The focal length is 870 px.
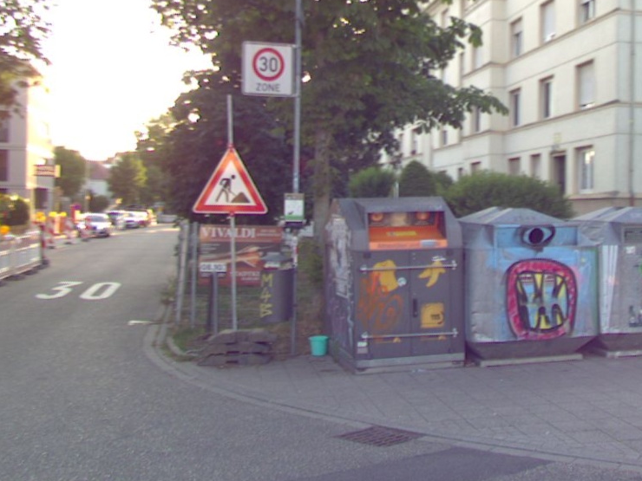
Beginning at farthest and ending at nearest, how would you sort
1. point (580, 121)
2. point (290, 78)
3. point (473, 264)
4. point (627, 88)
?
point (580, 121)
point (627, 88)
point (290, 78)
point (473, 264)

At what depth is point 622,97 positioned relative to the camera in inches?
1098

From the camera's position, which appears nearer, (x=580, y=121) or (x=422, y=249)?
(x=422, y=249)

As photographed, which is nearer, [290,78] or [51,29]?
[290,78]

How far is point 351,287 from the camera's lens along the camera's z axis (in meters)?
9.04

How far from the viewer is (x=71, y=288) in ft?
70.6

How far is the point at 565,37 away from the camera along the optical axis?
31931 millimetres

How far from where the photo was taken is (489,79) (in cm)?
3856

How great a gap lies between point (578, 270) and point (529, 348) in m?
0.96

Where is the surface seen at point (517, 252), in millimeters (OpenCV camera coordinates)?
(2083, 130, 8996)

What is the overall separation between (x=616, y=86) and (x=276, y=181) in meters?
15.9

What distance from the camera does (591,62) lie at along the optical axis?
29.8m

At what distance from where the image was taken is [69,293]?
20267 millimetres

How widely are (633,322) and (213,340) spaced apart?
5216 millimetres

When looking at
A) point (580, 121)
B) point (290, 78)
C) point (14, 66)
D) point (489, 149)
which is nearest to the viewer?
point (290, 78)

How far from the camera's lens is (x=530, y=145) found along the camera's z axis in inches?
1394

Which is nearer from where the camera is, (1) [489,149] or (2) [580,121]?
(2) [580,121]

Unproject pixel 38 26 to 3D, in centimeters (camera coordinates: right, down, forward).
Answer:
(-615, -459, 1934)

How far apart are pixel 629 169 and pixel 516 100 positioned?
10.6 m

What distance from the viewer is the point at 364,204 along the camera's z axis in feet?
31.0

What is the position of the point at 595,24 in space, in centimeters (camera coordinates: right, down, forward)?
(961, -733, 2928)

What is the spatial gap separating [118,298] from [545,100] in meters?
21.6

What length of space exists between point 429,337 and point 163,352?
404cm
